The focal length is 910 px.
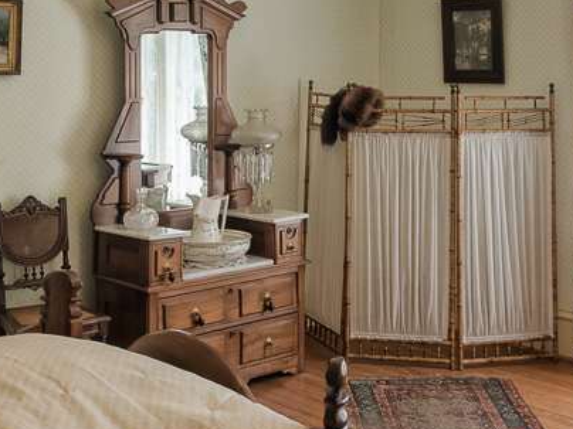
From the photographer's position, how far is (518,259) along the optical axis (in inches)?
220

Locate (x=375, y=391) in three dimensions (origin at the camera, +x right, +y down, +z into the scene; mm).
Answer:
(472, 953, 4984)

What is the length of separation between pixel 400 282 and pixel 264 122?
1.26 m

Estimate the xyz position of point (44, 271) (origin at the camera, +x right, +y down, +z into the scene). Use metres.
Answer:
(-1.30, 0.30, 4.81)

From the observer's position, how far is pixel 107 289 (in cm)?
487

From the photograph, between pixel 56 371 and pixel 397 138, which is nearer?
pixel 56 371

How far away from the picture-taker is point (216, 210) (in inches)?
195

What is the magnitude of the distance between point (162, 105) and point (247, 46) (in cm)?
81

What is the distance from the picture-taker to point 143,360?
2.95 m

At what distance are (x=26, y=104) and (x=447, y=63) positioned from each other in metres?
2.76

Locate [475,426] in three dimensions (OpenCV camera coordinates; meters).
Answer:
(0.91, 1.03, 4.51)

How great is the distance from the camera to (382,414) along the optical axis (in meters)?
4.65

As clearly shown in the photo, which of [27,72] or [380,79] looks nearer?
[27,72]

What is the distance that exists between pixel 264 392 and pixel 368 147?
5.19 ft

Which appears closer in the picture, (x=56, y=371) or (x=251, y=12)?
(x=56, y=371)

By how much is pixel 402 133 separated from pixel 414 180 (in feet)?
0.95

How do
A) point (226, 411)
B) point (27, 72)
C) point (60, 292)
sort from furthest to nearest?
point (27, 72), point (60, 292), point (226, 411)

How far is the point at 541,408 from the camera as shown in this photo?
4.84 metres

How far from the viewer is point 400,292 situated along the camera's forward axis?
5529 millimetres

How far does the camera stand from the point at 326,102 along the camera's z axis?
592 cm

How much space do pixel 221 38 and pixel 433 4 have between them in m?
1.58

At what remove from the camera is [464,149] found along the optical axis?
5454 millimetres

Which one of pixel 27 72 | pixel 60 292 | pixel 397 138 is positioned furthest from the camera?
pixel 397 138
